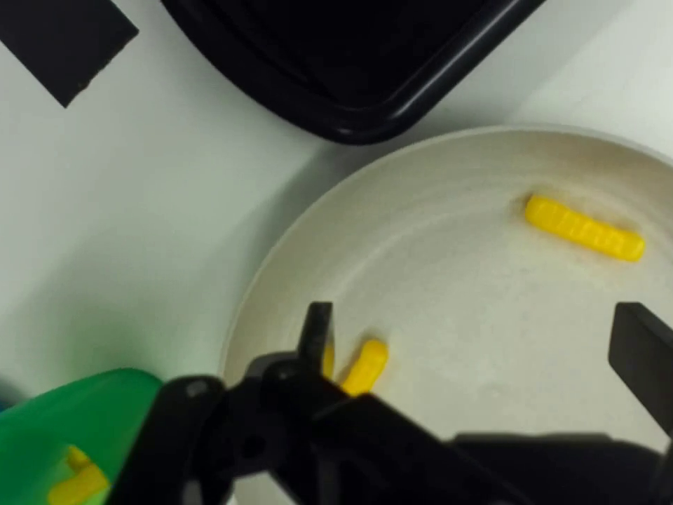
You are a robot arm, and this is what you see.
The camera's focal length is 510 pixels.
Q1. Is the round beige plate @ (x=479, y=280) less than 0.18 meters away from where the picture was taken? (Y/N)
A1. N

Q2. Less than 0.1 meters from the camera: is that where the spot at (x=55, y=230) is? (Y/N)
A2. N

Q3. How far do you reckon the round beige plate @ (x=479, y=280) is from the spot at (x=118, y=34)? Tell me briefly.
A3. Straight line: 0.198 meters.

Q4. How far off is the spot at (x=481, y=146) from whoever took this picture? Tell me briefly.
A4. The spot at (x=481, y=146) sits about 0.212 meters away.

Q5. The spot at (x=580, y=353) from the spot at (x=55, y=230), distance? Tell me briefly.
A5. The distance is about 0.259 meters.

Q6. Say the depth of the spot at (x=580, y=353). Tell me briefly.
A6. 0.237 meters.

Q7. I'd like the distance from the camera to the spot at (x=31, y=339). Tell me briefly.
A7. Looks like 0.270 meters.

